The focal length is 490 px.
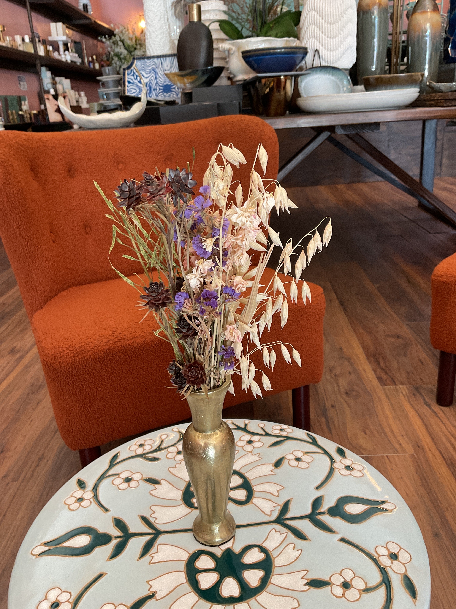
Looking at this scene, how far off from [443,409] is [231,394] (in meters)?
0.66

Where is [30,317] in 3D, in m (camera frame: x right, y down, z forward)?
(-0.49, 0.03, 1.22)

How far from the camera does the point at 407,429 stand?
4.24ft

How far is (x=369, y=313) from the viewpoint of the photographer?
2.03m

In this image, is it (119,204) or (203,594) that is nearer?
(119,204)

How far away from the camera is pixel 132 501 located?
25.6 inches

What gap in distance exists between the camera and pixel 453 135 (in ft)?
15.1

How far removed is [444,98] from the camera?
2020 millimetres

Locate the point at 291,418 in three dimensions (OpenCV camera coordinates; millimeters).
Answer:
(177, 318, 1376)

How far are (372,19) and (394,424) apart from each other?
1.86 metres

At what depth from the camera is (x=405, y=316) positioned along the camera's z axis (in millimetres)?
1979

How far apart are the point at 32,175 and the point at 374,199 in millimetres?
3336

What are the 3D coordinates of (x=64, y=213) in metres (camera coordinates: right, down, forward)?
(-0.43, -0.24, 1.30)

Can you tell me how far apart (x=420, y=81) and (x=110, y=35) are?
6.41 metres

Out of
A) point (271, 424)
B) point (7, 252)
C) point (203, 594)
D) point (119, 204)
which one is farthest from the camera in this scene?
point (7, 252)

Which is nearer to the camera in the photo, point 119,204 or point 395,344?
point 119,204

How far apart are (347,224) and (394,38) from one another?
4.03ft

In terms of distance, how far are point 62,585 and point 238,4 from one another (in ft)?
10.1

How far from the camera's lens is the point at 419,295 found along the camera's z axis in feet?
7.14

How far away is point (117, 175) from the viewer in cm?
135

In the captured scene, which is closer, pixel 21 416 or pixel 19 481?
pixel 19 481

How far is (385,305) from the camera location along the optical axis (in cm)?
210

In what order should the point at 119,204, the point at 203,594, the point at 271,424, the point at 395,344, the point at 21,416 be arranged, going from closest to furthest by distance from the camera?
the point at 119,204
the point at 203,594
the point at 271,424
the point at 21,416
the point at 395,344
